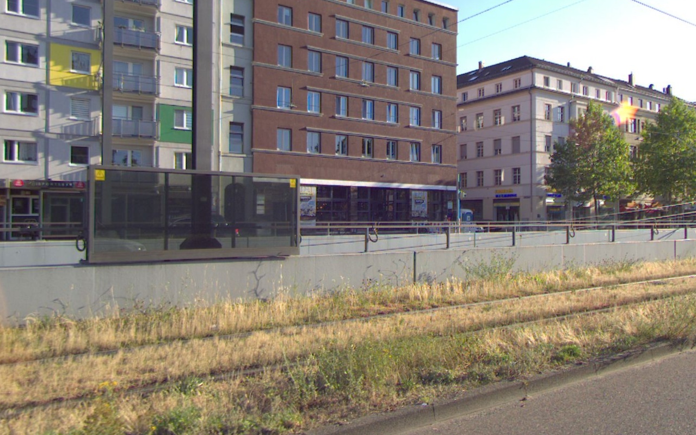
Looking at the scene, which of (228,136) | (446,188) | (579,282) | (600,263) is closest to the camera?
(579,282)

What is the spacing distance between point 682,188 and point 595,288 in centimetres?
6317

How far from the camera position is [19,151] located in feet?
106

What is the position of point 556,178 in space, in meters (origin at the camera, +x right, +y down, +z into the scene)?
(20.94, -3.76, 53.21)

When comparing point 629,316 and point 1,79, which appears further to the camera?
point 1,79

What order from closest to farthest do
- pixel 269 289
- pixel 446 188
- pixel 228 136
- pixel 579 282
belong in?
pixel 269 289
pixel 579 282
pixel 228 136
pixel 446 188

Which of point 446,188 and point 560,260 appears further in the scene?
point 446,188

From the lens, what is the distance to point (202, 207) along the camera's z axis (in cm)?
780

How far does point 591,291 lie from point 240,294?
5807 mm

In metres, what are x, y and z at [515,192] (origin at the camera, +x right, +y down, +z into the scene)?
(18.80, -2.71, 59.50)

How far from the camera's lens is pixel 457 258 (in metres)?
10.3

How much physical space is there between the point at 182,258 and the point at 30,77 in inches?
1212

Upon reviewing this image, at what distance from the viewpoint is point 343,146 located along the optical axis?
4430 centimetres

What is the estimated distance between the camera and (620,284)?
33.0 ft

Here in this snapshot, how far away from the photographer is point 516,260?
11.7m

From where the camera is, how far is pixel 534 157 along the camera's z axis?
57.7m

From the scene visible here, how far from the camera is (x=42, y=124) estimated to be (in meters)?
32.5

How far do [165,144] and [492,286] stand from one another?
31.2 meters

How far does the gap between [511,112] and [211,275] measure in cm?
5977

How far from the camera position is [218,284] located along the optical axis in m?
7.90

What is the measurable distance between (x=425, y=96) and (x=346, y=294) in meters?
42.5

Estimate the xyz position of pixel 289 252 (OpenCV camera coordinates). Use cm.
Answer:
(-94, 53, 863)

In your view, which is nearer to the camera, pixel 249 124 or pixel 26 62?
pixel 26 62
